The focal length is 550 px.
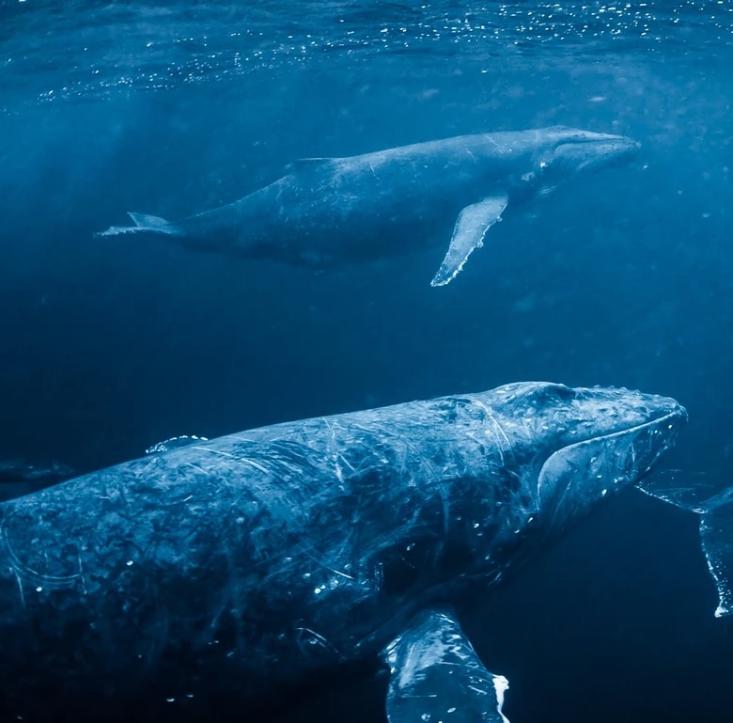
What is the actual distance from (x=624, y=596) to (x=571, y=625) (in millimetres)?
848

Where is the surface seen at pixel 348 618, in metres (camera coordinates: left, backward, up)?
(0.14, -4.21, -1.95)

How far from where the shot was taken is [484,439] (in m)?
5.29

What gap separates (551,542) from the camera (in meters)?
5.54

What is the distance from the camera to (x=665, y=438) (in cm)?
634

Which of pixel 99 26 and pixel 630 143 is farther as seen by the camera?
pixel 99 26

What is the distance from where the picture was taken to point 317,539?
167 inches

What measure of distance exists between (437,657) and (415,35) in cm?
2282

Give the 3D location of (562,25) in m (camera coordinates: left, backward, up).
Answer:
(-7.01, -19.77, 12.00)

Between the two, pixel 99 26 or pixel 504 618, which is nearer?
pixel 504 618

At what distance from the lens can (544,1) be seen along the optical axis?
15945 mm

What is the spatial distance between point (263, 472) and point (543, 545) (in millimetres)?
2897

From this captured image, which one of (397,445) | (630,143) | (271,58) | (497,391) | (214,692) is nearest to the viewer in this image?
(214,692)

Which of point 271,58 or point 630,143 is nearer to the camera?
point 630,143

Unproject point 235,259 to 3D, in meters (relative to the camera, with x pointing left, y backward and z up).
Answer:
(3.00, -12.66, 2.35)

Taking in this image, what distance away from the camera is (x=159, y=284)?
14172 mm

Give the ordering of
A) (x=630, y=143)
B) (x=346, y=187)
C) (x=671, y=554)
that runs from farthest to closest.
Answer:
(x=630, y=143) → (x=346, y=187) → (x=671, y=554)

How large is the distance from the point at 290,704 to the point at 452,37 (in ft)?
78.9

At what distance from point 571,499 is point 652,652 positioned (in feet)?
7.40

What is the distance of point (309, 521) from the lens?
168 inches

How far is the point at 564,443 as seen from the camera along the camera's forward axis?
5.59m

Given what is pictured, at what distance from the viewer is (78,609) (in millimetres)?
3746

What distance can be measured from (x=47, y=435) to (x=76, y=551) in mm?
7520
